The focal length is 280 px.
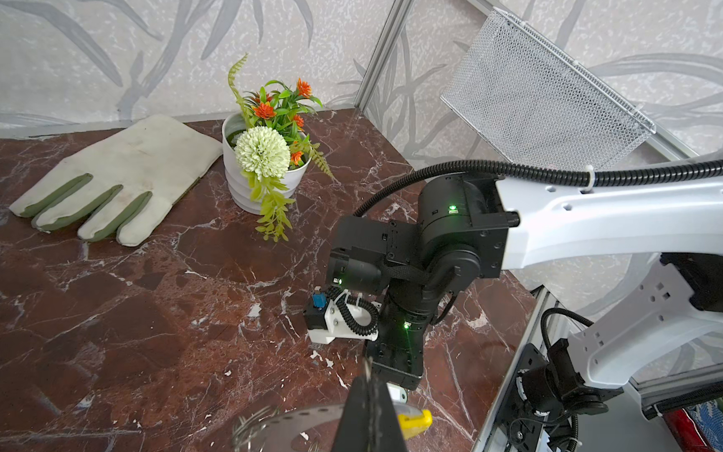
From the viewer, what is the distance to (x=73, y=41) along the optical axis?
41.0 centimetres

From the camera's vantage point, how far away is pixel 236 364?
0.35m

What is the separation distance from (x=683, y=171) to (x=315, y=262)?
0.43 metres

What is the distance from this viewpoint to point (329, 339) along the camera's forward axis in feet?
1.14

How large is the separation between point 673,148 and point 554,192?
514mm

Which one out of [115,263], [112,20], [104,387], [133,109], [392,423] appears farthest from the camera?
[133,109]

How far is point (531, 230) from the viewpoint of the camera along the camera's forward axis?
20.1 centimetres

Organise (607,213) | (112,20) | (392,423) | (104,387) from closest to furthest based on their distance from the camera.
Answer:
(392,423) → (607,213) → (104,387) → (112,20)

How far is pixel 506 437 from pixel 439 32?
2.698 ft

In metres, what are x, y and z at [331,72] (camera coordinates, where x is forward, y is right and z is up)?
(0.772, -0.080, 0.385)

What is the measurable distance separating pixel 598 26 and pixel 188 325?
32.71 inches

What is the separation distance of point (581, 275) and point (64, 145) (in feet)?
3.35

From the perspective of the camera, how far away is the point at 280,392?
1.141 feet

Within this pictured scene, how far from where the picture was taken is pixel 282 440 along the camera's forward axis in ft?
1.05

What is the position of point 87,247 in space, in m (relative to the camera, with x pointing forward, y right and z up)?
(0.358, -0.339, -0.026)

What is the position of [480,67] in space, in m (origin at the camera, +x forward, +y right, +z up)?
(0.639, 0.273, 0.337)

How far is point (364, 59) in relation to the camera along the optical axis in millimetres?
820

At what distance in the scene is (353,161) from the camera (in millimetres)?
704

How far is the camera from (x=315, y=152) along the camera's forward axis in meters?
0.43

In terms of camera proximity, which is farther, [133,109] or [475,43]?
[475,43]

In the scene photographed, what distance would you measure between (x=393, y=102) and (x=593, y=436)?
0.87 metres

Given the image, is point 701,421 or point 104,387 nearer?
point 104,387

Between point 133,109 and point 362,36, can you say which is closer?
point 133,109
